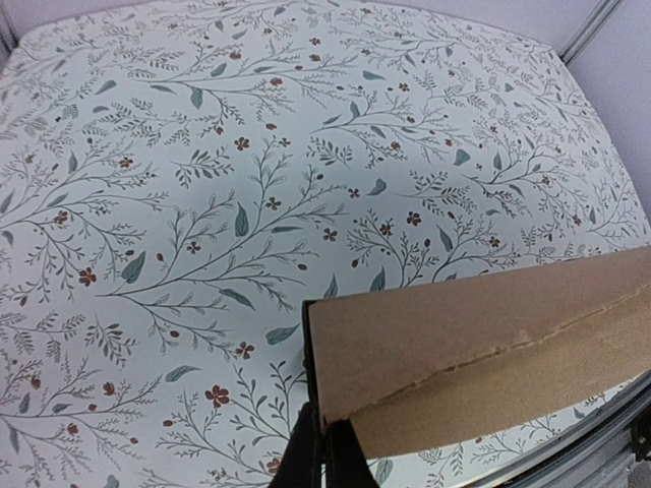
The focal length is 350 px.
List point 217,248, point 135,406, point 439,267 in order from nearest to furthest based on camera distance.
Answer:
point 135,406
point 217,248
point 439,267

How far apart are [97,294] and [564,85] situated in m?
0.846

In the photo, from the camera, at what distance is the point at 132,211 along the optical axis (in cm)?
30.4

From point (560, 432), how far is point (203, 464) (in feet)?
1.244

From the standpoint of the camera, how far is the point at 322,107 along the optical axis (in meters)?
0.391

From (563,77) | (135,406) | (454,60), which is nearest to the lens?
(135,406)

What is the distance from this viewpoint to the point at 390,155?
38.1 centimetres

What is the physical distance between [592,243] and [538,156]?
0.154 metres

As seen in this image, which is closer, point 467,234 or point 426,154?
point 467,234

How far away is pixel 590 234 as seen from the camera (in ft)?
1.335

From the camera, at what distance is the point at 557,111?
0.504 metres

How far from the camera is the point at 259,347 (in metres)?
0.281

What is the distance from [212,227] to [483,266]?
0.284 metres

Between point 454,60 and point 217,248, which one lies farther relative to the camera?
point 454,60

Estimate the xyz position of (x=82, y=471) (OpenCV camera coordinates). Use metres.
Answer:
(-0.210, 0.203, 0.206)

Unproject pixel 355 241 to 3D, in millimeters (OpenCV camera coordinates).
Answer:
(32, 2, 334)

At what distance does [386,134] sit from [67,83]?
0.428 meters

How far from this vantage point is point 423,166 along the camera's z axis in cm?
38.4

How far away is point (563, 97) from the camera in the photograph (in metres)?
0.531

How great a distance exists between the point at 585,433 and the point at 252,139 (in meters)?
0.534

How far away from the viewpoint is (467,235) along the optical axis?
0.360 meters

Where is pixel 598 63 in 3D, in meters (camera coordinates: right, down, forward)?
(0.643, -0.409, 0.557)

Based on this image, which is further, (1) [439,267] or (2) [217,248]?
(1) [439,267]
